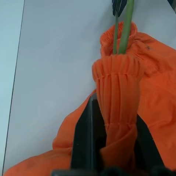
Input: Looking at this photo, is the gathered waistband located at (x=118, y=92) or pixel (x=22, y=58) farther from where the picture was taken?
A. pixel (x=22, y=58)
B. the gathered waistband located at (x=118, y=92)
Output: A
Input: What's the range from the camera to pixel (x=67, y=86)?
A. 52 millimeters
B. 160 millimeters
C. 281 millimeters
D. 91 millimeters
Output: C
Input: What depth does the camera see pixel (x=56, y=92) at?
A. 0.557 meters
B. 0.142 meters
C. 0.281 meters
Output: C
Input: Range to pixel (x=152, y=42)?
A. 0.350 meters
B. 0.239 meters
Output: B
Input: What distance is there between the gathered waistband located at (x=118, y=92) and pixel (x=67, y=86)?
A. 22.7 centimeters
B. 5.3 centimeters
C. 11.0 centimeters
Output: A
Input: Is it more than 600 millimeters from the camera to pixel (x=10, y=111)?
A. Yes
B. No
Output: B
